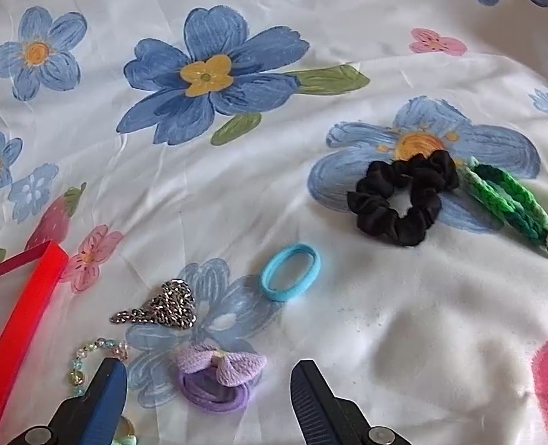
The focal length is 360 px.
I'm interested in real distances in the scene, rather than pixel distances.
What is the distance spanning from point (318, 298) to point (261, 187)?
0.107 metres

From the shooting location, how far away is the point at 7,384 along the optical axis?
0.702 ft

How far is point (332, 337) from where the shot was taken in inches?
7.27

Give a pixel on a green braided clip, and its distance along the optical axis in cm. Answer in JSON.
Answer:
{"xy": [512, 208], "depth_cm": 19.1}

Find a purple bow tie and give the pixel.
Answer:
(219, 377)

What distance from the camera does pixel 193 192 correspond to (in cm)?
30.9

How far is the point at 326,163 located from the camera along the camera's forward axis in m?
0.278

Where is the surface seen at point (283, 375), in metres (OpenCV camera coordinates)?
(0.007, 0.078, 0.175)

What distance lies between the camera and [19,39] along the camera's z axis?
1.443 ft

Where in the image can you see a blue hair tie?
(289, 272)

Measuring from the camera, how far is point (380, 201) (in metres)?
0.216

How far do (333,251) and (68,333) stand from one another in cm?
21.5

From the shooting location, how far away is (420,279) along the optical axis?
189 millimetres

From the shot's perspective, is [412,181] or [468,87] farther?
[468,87]

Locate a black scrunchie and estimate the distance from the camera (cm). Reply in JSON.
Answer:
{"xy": [401, 203], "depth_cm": 21.8}

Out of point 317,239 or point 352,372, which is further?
point 317,239

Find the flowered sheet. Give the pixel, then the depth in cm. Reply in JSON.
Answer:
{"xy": [139, 163], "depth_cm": 38.9}

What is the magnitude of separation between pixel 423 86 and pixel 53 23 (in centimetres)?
54.2

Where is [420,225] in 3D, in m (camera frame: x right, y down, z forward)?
(0.085, 0.000, 0.197)

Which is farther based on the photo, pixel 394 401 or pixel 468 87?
pixel 468 87

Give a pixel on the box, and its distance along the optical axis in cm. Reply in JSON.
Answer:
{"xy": [9, 338], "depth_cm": 23.1}

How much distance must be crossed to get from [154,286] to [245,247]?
2.93 inches

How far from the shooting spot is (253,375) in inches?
6.82
